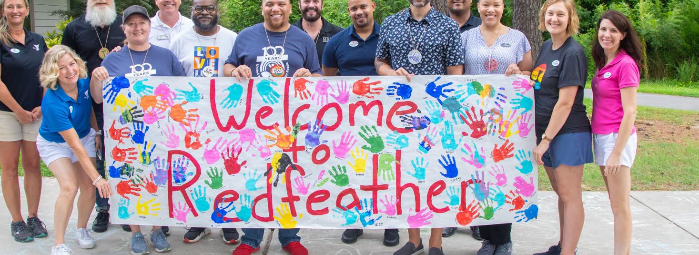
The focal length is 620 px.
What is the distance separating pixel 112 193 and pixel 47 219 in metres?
1.24

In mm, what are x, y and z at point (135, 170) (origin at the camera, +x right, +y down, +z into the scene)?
(-1347, 274, 3805)

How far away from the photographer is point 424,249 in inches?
166

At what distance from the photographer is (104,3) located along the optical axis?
4281 mm

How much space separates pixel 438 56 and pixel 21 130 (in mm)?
2875

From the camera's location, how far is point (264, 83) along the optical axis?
3796mm

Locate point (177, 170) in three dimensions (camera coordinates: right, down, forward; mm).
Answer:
(-1076, 273, 3808)

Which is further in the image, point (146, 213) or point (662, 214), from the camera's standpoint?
point (662, 214)

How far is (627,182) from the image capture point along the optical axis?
141 inches

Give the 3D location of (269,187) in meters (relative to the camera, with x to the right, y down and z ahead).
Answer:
(-0.49, 0.37, 3.80)

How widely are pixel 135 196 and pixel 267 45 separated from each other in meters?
1.28

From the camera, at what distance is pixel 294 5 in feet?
44.8

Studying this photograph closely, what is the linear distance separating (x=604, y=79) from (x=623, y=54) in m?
0.18

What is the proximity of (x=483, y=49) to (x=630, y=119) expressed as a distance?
0.98 m

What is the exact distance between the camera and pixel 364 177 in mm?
3817

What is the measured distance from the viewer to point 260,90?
3796 mm

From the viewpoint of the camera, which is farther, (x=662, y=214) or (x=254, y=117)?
(x=662, y=214)

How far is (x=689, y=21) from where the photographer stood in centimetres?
1490

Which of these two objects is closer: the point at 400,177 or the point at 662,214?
the point at 400,177

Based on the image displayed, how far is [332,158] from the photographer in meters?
3.81

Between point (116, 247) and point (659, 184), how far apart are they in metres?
4.80
